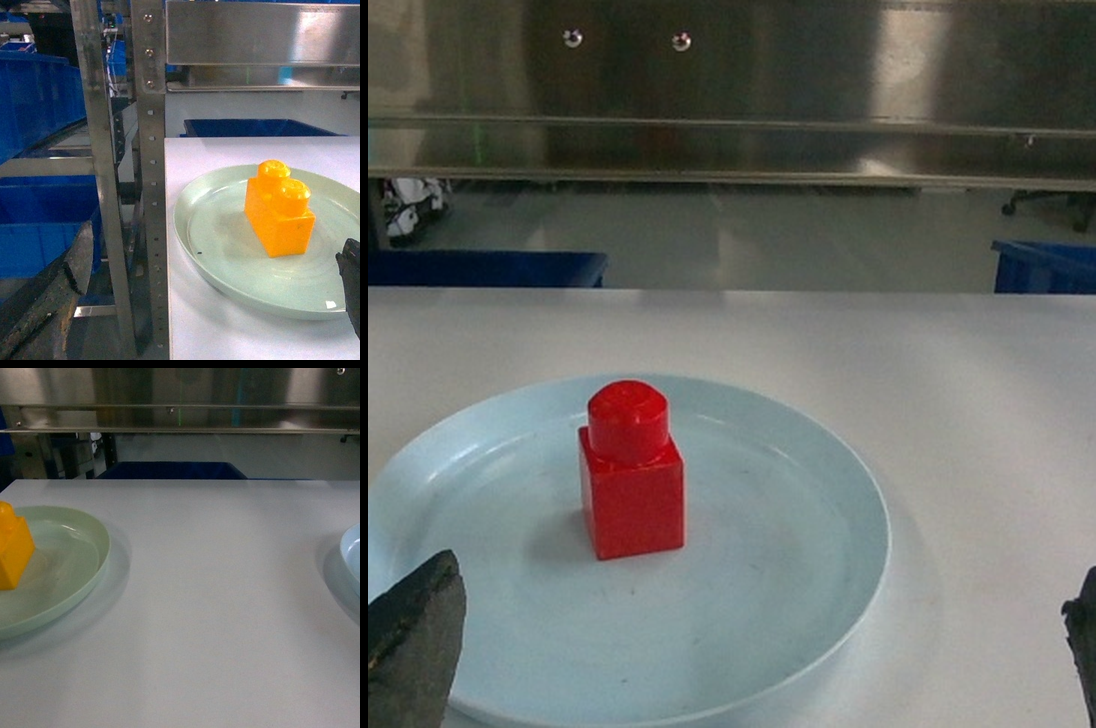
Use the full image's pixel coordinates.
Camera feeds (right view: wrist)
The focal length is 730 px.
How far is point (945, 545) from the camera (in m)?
0.28
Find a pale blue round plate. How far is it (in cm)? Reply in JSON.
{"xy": [801, 585], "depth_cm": 25.3}
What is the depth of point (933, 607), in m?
0.25
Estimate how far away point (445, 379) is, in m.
0.38
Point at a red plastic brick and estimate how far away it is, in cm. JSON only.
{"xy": [632, 474], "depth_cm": 24.1}
